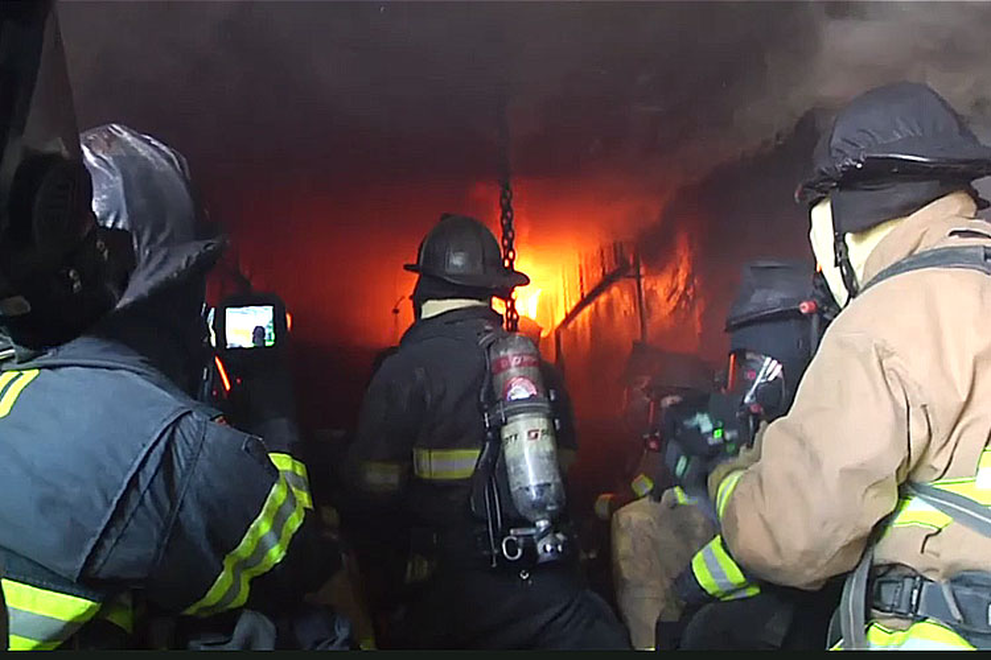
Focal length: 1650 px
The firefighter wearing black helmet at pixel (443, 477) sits 407 cm from the camera.
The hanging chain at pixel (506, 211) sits 446 cm from the camera.
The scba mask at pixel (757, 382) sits 415 cm from the camera.
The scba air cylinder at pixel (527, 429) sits 388 cm from the camera.
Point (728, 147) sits 453 cm from the camera.
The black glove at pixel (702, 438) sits 417 cm from the camera.
